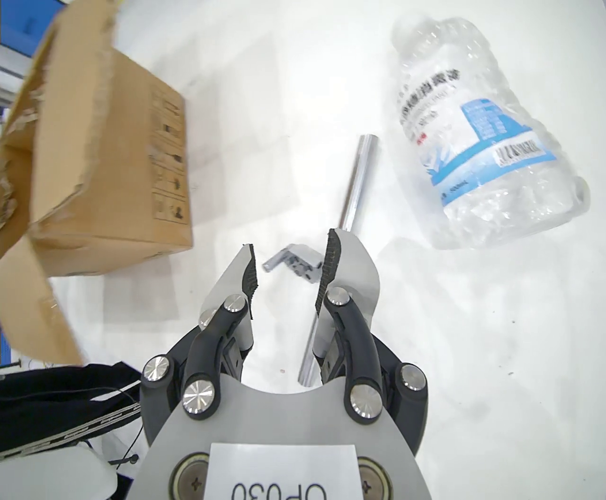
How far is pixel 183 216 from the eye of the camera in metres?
0.309

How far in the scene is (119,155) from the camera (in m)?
0.247

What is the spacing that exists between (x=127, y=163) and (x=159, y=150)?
0.051 meters

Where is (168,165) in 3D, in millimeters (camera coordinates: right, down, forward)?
(-161, -102, 302)

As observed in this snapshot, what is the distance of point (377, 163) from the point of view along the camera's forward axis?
202mm

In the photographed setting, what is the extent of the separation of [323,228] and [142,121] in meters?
0.259

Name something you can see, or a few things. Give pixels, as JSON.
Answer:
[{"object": "little metal bracket", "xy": [294, 260]}, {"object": "clear plastic bottle", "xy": [474, 142]}, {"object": "thin metal rod", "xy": [357, 183]}]

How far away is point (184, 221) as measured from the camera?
12.12 inches

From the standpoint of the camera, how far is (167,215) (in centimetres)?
28.9

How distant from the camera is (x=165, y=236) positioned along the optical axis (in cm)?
28.1

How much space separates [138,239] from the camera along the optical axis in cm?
25.2

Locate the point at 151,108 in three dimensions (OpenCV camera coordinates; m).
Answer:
(-0.179, -0.174, 0.291)

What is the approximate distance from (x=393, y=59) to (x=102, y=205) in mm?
313

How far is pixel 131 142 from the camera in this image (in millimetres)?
261
